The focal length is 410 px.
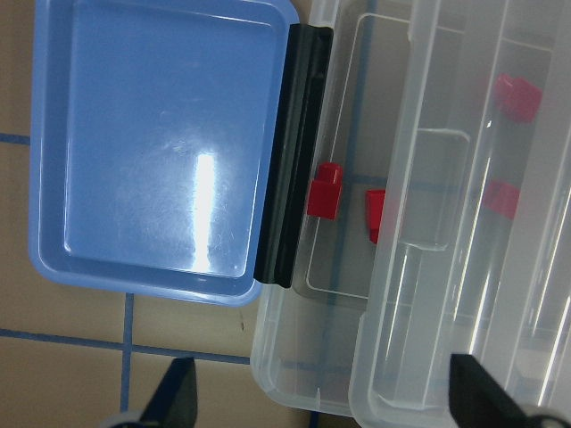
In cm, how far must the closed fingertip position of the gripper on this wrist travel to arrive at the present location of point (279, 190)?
14.2

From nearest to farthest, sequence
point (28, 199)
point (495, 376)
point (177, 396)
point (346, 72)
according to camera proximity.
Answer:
point (177, 396) → point (495, 376) → point (346, 72) → point (28, 199)

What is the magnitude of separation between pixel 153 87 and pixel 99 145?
0.088m

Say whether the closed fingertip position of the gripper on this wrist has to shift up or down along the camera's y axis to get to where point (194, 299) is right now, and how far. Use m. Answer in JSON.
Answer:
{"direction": "down", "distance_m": 0.035}

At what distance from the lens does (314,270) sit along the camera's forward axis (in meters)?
0.476

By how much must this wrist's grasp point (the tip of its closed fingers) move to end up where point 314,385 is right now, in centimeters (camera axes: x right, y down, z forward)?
(0.9, 8.2, 17.8)

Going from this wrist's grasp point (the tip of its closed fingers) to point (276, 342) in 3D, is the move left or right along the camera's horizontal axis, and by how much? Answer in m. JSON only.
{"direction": "left", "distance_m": 0.021}

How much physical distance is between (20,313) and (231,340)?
0.256m

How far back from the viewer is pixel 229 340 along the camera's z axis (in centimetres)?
49.8

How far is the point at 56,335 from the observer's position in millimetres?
500

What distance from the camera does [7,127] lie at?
1.489 feet

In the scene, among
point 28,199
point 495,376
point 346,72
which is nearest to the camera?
point 495,376

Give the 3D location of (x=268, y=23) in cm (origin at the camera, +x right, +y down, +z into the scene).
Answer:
(-1.9, -19.8, 42.5)

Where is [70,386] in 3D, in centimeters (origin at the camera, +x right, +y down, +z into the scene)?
(-27.0, 21.3, 51.3)

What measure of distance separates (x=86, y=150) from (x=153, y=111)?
0.286 feet

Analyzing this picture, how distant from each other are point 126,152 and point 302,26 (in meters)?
0.274

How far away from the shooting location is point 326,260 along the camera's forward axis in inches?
18.67

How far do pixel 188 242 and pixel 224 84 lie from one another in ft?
0.592

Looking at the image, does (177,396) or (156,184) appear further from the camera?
(156,184)

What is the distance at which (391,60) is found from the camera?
17.09 inches

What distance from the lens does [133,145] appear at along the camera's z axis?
45.4 centimetres

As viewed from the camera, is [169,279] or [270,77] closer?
[270,77]

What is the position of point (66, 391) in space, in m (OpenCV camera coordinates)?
(-0.276, 0.220, 0.515)

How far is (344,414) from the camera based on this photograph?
31.8 centimetres

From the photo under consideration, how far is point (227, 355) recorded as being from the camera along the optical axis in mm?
502

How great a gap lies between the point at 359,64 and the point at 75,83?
0.304 metres
